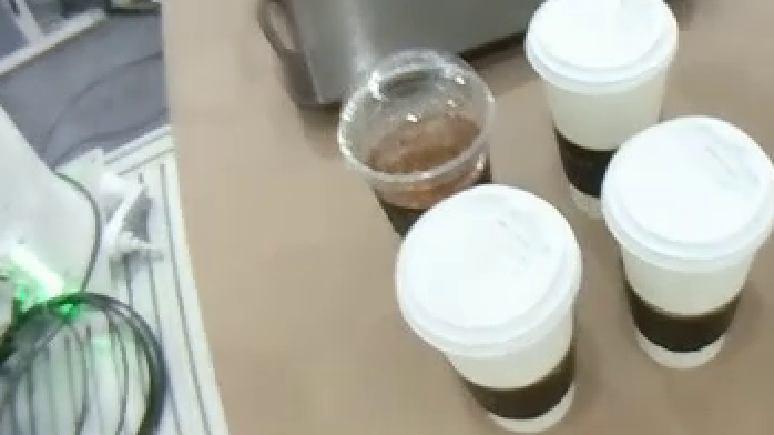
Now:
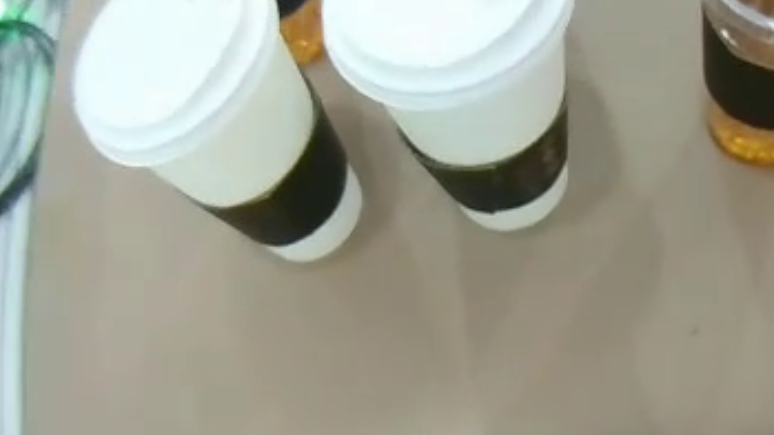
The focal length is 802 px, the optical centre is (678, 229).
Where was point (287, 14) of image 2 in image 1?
hidden
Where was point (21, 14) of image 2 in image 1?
[82, 288]
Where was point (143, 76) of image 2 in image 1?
[490, 286]
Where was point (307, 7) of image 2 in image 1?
hidden
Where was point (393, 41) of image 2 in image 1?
[686, 228]
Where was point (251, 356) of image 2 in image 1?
out of view
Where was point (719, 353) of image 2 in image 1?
out of view
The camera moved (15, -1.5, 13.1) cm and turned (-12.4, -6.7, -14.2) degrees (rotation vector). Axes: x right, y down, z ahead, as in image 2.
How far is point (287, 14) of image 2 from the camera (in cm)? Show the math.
Match in image 1: hidden, so can't triangulate
Depth ≈ 37.8 cm
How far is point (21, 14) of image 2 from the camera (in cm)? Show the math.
Match in image 1: (82, 288)
Lens distortion: too large to triangulate
Depth ≈ 59.3 cm
